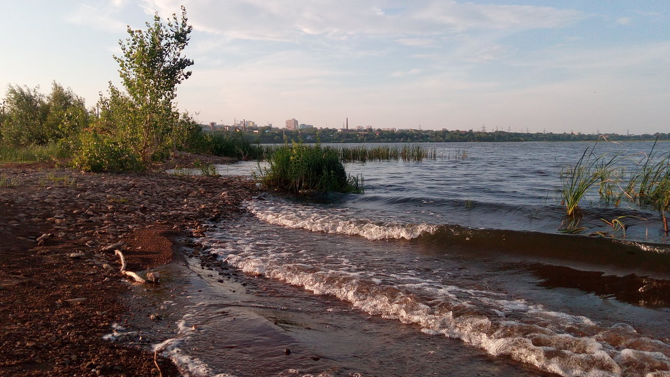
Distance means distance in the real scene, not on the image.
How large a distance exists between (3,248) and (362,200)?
9.14 metres

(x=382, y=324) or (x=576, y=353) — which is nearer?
(x=576, y=353)

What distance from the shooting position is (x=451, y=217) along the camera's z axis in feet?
33.2

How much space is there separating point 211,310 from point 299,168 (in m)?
9.73

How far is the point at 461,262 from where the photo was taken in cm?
660

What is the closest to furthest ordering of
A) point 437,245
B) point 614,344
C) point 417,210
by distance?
point 614,344 → point 437,245 → point 417,210

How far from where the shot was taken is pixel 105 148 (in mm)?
12451

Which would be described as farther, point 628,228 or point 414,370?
point 628,228

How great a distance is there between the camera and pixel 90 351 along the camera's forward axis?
10.3 feet

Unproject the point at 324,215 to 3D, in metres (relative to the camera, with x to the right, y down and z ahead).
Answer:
(-0.24, 0.62, 9.90)

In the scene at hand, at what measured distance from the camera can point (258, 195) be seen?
13.2 meters

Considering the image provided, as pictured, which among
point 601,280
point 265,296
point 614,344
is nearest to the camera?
point 614,344

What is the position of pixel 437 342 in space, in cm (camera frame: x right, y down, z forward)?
(89, 134, 383)

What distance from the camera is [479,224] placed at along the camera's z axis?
9131 millimetres

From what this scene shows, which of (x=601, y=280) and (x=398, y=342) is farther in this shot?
(x=601, y=280)

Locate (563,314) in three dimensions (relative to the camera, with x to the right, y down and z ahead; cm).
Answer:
(230, 127, 442)

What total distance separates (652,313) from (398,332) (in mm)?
2791

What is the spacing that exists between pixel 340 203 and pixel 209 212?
3954 millimetres

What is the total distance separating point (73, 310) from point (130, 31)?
39.7ft

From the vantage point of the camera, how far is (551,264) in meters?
6.51

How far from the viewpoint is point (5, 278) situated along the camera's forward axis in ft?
14.4

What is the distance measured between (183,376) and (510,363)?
2.48 metres

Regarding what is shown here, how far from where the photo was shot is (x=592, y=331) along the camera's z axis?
4.00 m
